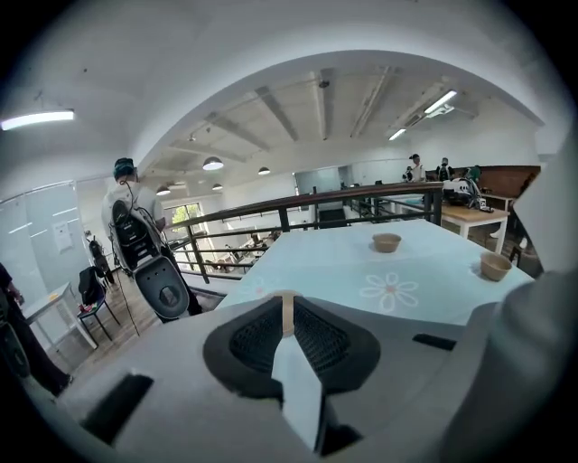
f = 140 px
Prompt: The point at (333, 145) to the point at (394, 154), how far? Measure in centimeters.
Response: approx. 266.5 centimeters

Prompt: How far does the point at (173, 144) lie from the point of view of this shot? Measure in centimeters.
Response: approx. 284.9 centimeters

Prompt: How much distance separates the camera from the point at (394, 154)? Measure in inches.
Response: approx. 177.7 inches

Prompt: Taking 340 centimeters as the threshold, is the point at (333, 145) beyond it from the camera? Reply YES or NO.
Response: YES

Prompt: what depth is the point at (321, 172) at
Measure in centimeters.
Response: approx. 577.3 centimeters

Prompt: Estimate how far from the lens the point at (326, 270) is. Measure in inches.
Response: approx. 17.6 inches

